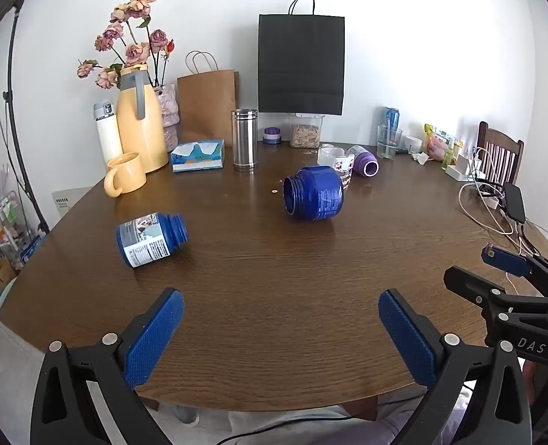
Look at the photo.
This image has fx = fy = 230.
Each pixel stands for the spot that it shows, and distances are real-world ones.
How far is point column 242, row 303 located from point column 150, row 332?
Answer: around 0.189 meters
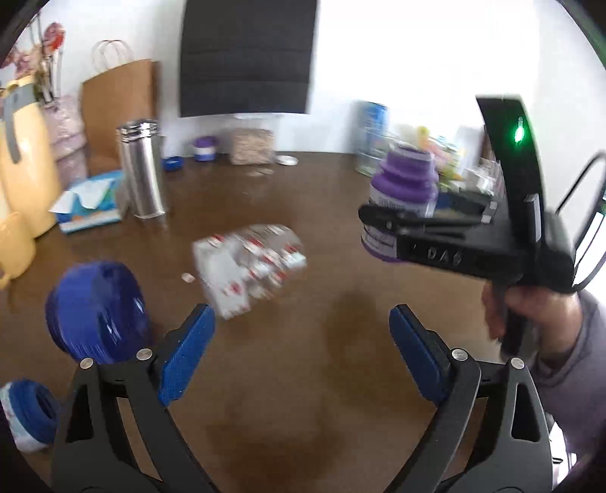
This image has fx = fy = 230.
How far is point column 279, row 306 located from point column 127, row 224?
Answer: around 0.261 meters
